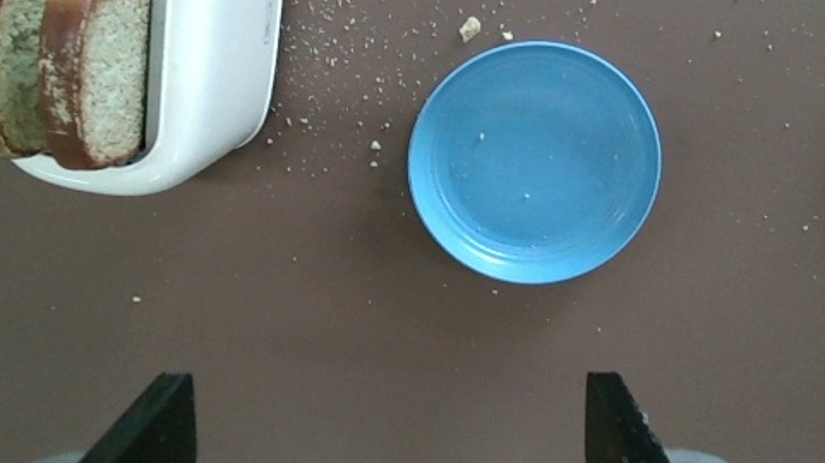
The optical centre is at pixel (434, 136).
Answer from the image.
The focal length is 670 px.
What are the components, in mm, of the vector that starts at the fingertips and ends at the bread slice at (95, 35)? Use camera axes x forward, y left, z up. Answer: [156, 154, 111]
